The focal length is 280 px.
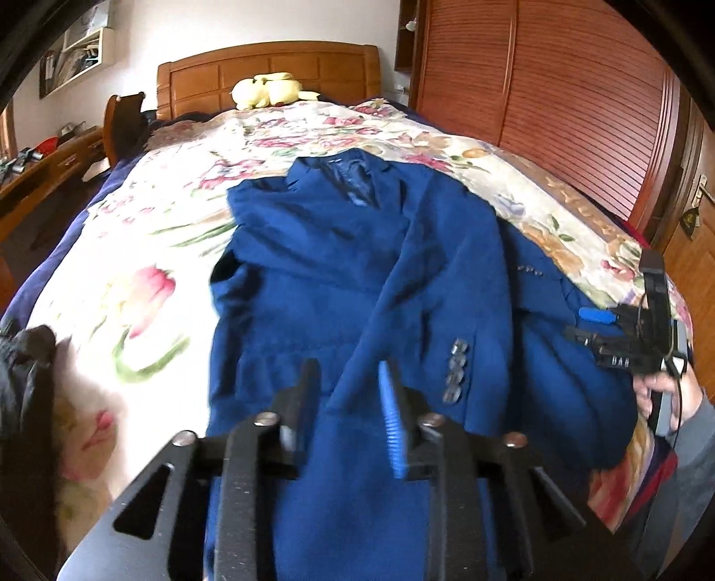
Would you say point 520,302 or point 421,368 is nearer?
point 421,368

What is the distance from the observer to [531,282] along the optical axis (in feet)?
0.933

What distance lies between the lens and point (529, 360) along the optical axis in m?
0.208

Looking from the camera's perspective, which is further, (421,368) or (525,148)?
(525,148)

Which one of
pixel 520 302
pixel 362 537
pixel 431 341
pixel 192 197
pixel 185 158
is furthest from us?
pixel 185 158

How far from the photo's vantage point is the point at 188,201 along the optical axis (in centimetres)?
44.6

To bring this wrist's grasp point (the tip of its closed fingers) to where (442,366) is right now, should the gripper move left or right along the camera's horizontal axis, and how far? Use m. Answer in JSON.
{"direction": "right", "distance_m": 0.073}

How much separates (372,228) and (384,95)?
1.799 meters

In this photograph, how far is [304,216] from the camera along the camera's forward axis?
1.081ft

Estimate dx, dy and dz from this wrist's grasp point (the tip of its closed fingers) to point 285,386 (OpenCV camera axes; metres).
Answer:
(-0.047, 0.028, 0.063)

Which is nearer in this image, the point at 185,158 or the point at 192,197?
the point at 192,197

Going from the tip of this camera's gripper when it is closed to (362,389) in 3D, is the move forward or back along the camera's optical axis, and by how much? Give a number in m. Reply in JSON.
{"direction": "forward", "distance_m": 0.057}

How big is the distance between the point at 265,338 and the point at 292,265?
0.097 m

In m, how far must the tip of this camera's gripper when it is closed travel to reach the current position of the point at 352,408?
0.064

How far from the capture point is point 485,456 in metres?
0.064

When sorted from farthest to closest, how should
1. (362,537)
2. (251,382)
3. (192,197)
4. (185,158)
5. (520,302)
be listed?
1. (185,158)
2. (192,197)
3. (520,302)
4. (251,382)
5. (362,537)

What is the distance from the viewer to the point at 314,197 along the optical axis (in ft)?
1.264

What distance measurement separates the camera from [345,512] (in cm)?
13.3

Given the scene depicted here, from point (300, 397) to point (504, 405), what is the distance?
0.511 feet

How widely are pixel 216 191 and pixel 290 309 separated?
0.380 m

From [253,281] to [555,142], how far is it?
1046mm

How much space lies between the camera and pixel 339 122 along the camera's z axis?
3.209 feet

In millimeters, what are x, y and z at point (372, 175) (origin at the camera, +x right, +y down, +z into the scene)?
(44, -231, 464)

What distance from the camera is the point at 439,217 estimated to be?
36.0 centimetres

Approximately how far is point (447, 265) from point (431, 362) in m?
0.130

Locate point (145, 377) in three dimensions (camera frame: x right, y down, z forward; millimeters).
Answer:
(-188, 70, 197)

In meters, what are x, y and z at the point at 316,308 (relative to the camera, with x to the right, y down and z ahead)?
(-0.031, 0.006, 0.258)
